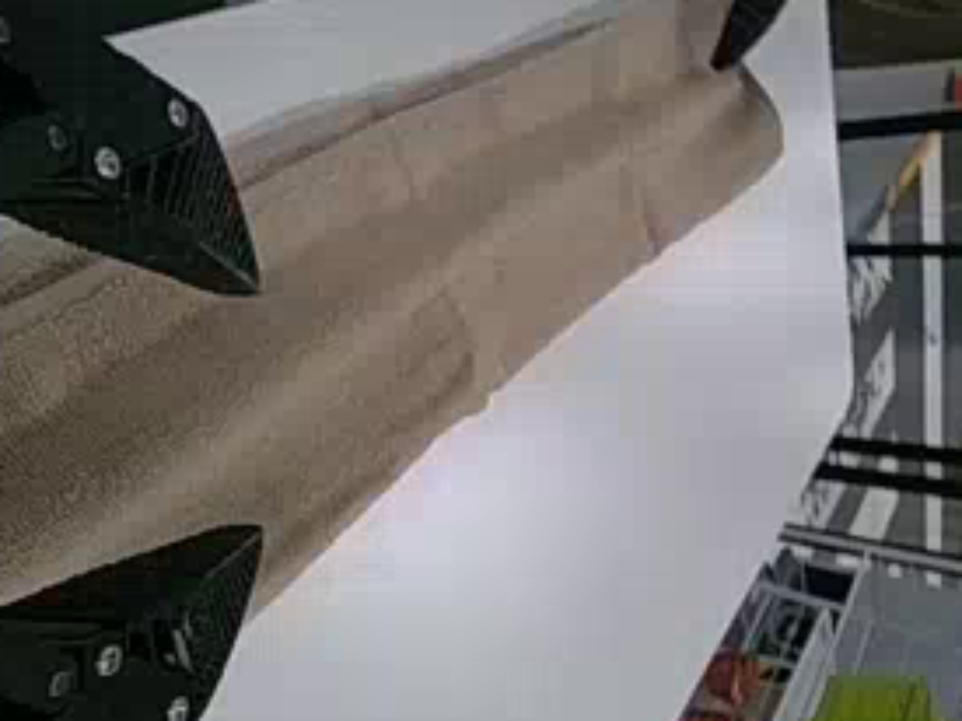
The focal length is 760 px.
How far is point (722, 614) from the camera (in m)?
0.724
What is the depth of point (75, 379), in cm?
24.9
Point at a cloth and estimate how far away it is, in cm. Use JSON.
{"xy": [138, 411], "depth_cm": 26.2}
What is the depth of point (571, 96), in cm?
44.5
